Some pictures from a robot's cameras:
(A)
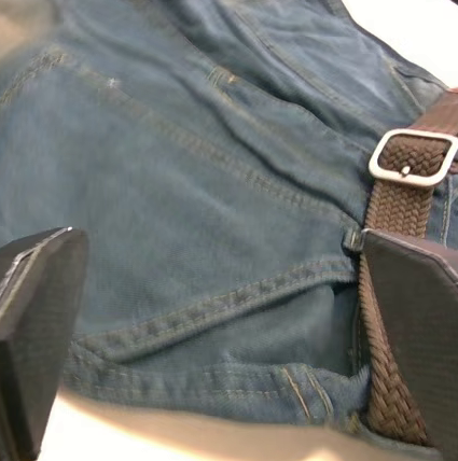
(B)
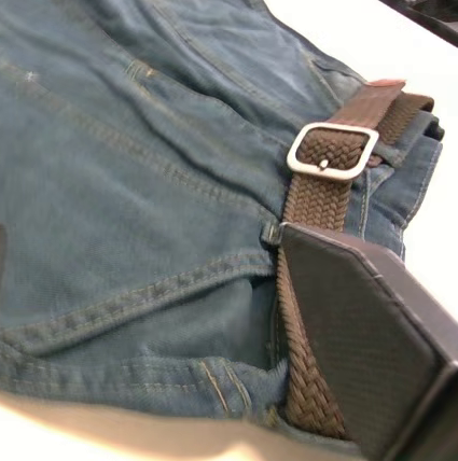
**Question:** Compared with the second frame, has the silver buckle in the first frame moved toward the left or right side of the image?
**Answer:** right

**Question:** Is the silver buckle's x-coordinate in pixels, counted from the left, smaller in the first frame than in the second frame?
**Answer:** no

